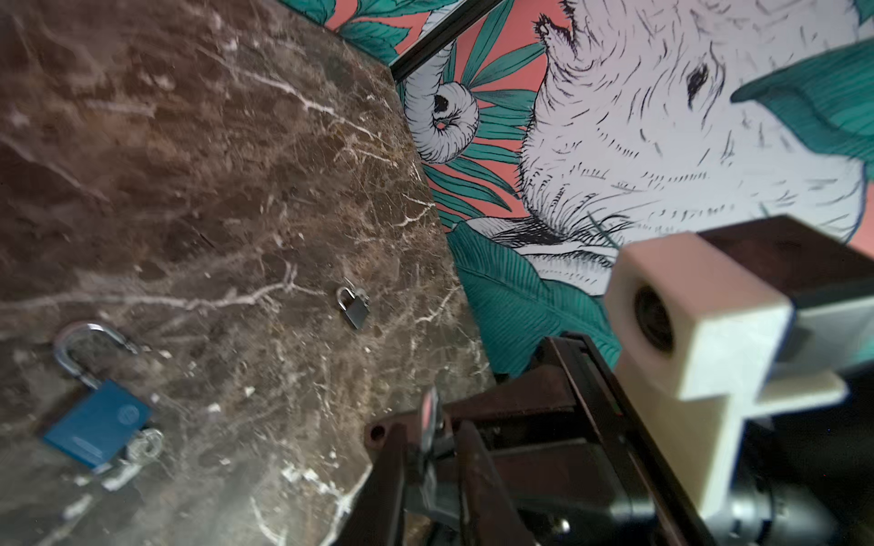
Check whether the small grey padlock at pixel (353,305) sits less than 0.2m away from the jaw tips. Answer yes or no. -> no
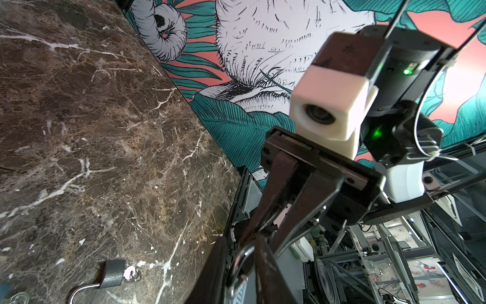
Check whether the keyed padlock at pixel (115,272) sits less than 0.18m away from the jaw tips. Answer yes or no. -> no
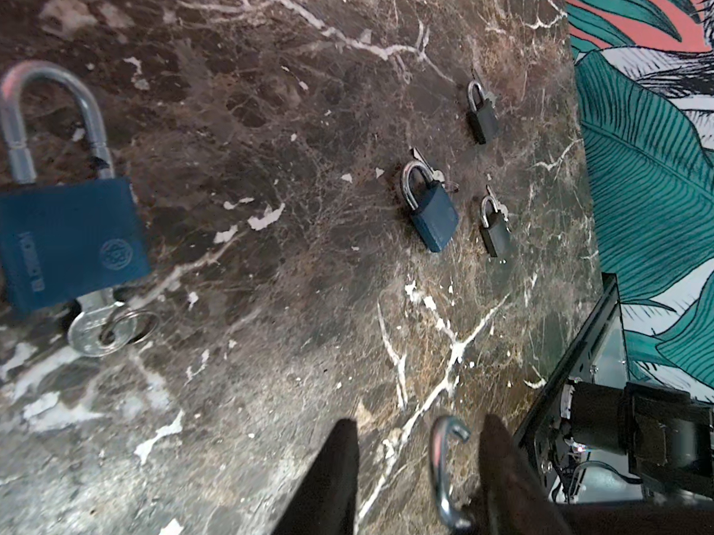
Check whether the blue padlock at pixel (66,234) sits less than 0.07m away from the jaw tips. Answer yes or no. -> no
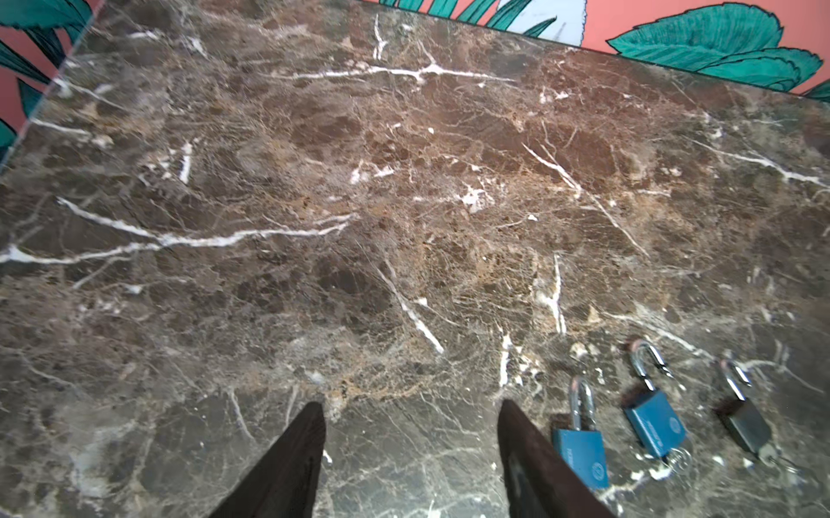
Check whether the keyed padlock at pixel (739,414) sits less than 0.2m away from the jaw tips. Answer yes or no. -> no
